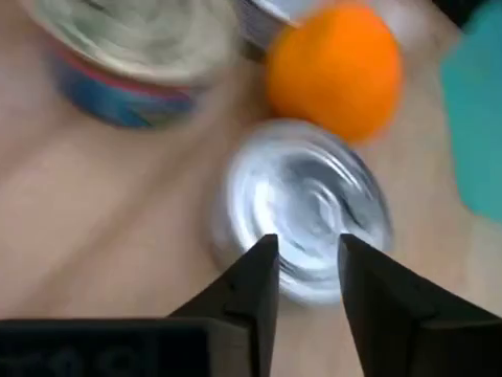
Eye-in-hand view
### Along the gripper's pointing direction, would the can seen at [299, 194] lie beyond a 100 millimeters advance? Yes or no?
no

